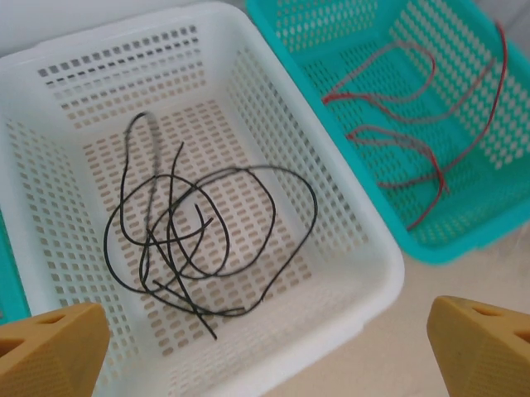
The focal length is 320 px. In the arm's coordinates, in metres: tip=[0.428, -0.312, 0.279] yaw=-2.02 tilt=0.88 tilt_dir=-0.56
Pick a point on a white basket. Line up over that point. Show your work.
White basket: pixel (195, 65)
Going straight down, the gripper lands at: (232, 330)
Error right in the picture ~ -0.057 m
Error up in the picture ~ 0.288 m
Picture right, in the arm's axes = (cos(yaw), sin(yaw)) = (cos(-2.02), sin(-2.02)) = (-0.434, -0.901)
Picture up, in the arm's axes = (-sin(yaw), cos(yaw)) = (0.901, -0.434)
Move = error right * picture right + error up * picture up = -0.057 * (-0.434, -0.901) + 0.288 * (0.901, -0.434) = (0.284, -0.074) m
Target = tip + move = (0.428, -0.312) + (0.284, -0.074) = (0.712, -0.386) m
Length of the move = sqrt(0.284**2 + (-0.074)**2) = 0.293 m
Lined up to begin with (within 0.02 m)? 0.293 >= 0.02, so no
